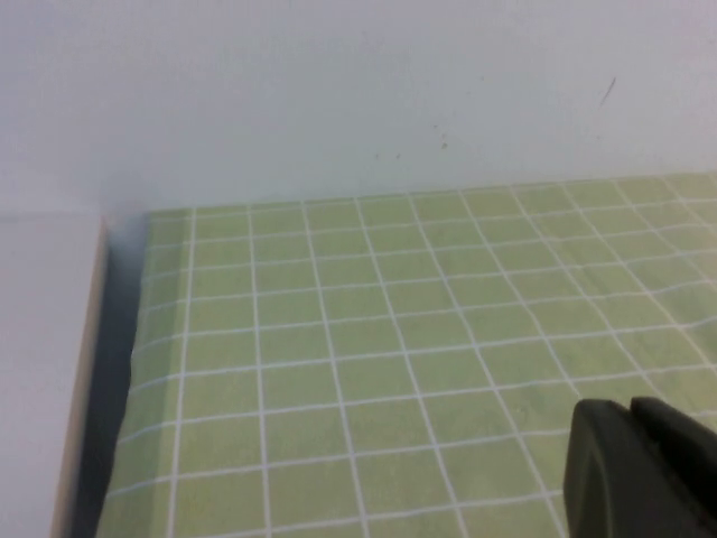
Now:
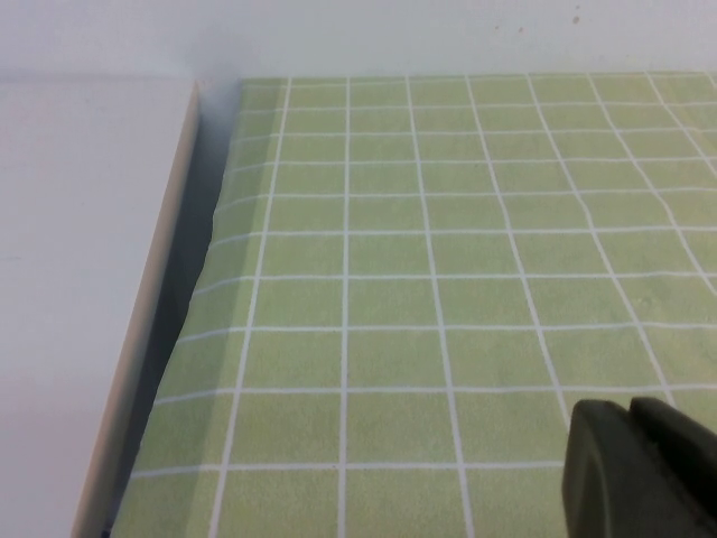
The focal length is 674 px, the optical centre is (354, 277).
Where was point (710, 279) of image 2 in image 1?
[575, 384]
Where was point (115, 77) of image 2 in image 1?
[21, 219]
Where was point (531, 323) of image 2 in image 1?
[429, 442]
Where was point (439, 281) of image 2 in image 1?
[346, 409]
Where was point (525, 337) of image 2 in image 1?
[425, 456]
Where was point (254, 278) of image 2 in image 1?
[176, 423]
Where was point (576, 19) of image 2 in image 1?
[445, 146]
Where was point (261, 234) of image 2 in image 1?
[179, 376]
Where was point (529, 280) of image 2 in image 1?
[424, 399]
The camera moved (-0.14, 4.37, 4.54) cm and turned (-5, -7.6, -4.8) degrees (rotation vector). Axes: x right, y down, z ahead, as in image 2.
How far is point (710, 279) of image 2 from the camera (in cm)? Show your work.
In image 1: (575, 384)
Lens distortion: small
Without the rotation = (575, 384) rotated by (5, 7.6, 4.8) degrees = (668, 351)
Shift in y = 351 − 279 = 72 px
Pixels from centre = 351 − 277 = 74 px
Depth = (focal length × move down − pixels from centre × move ahead) / shift = (674 × 4.37 − 74 × 4.54) / 72 = (2945.38 − 335.96) / 72 = 2609.42 / 72 = 36.2 cm
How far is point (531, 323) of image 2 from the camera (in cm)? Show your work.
In image 1: (429, 442)
Lens distortion: small
Without the rotation = (429, 442) rotated by (5, 7.6, 4.8) degrees = (507, 393)
Shift in y = 393 − 323 = 70 px
Pixels from centre = 393 − 277 = 116 px
Depth = (focal length × move down − pixels from centre × move ahead) / shift = (674 × 4.37 − 116 × 4.54) / 70 = (2945.38 − 526.64) / 70 = 2418.74 / 70 = 34.6 cm
